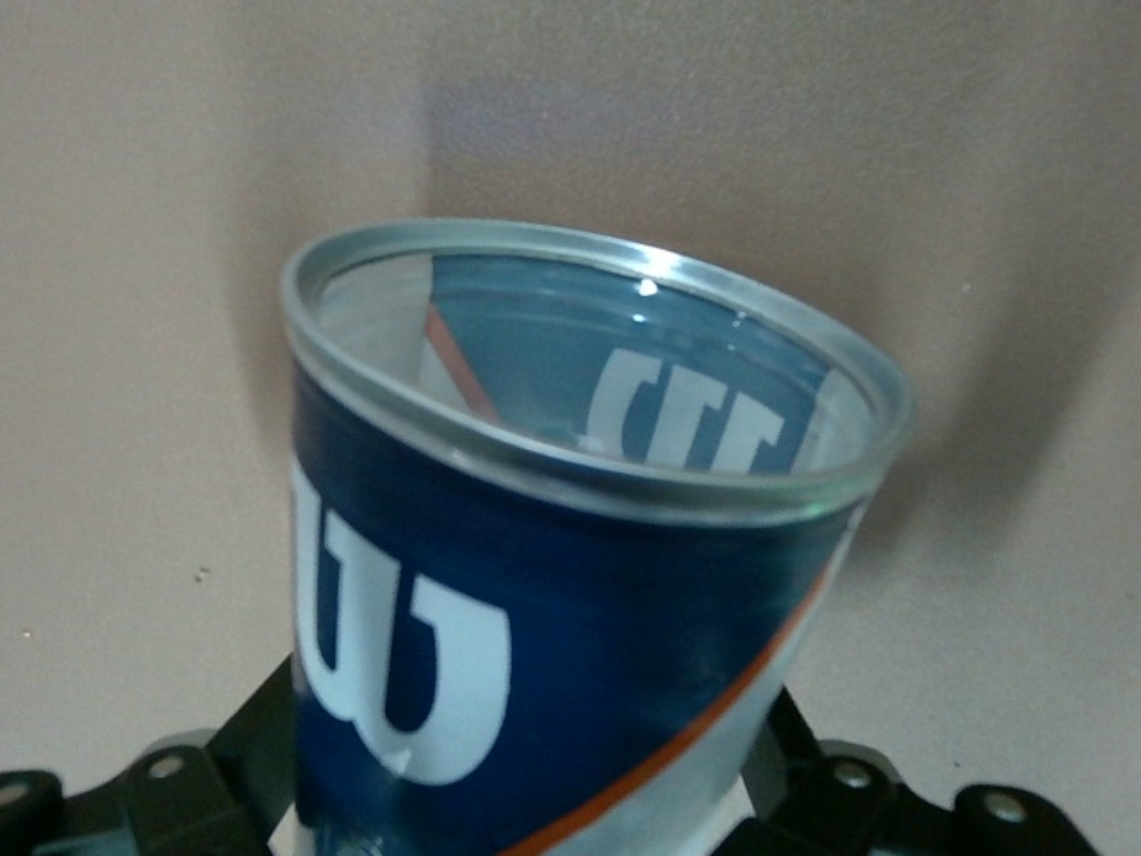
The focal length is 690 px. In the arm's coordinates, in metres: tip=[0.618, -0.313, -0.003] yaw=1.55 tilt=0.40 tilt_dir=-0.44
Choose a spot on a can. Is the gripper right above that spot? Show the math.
Can: pixel (592, 462)
Where the gripper would land: (537, 679)
Error right in the picture: about 0.022 m
Error up in the picture: about 0.089 m
Picture right, in the arm's axes = (cos(yaw), sin(yaw)) = (cos(1.55), sin(1.55)) = (0.021, 1.000)
Picture up, in the arm's axes = (-sin(yaw), cos(yaw)) = (-1.000, 0.021)
Move = error right * picture right + error up * picture up = 0.022 * (0.021, 1.000) + 0.089 * (-1.000, 0.021) = (-0.089, 0.024) m
Target = tip + move = (0.618, -0.313) + (-0.089, 0.024) = (0.529, -0.289) m
Length of the move = sqrt((-0.089)^2 + 0.024^2) = 0.092 m
Lined up (within 0.02 m)? 0.092 >= 0.02, so no
